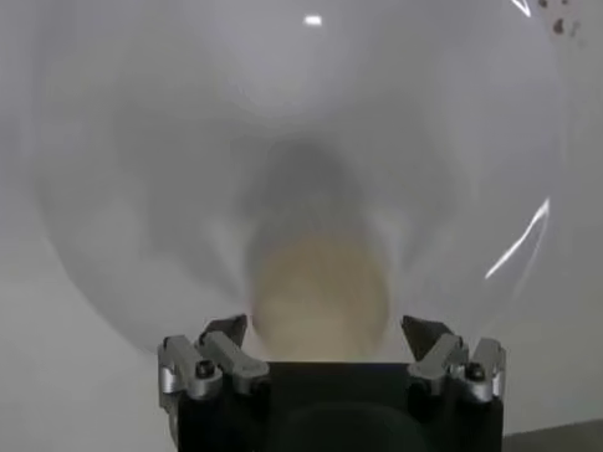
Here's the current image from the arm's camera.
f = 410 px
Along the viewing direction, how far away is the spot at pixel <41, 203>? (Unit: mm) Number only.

223

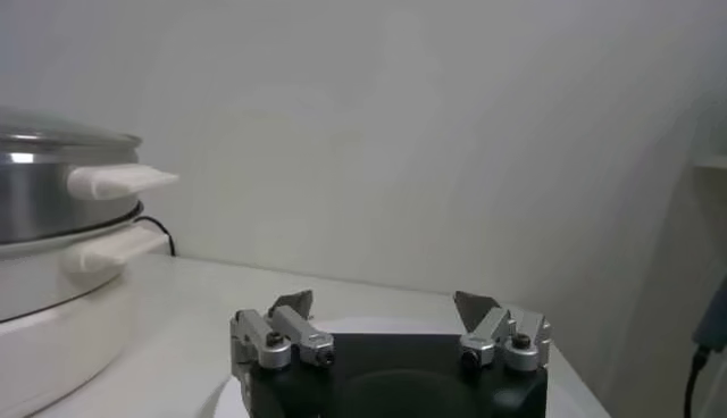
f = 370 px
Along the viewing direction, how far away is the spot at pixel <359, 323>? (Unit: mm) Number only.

496

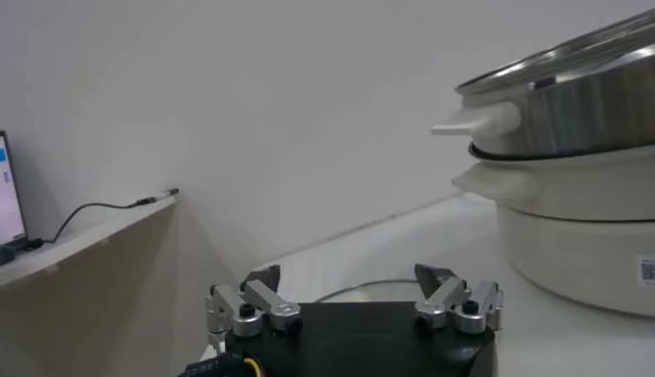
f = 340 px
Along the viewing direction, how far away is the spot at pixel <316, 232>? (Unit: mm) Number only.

725

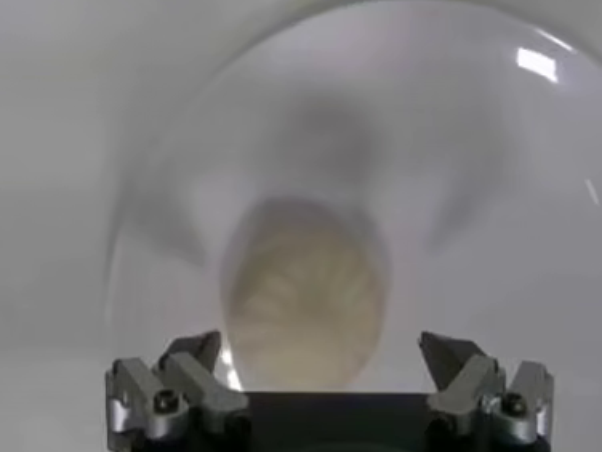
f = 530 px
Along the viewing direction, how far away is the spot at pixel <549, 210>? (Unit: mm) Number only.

292

